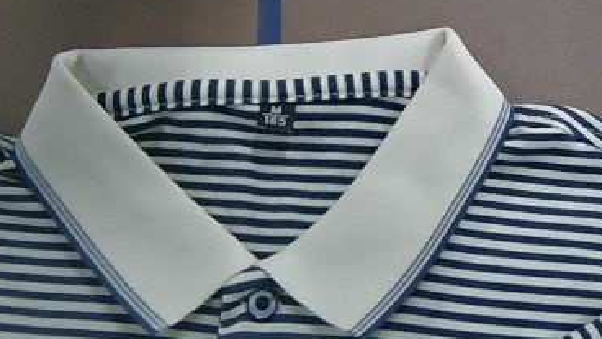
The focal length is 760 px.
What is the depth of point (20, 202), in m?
0.288
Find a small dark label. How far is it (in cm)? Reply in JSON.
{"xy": [275, 115], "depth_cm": 29.9}
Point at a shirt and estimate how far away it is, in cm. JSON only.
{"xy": [318, 271], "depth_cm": 27.8}
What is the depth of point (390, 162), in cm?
29.4
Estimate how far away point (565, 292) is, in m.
0.282
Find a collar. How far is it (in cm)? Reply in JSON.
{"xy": [159, 251], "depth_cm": 27.9}
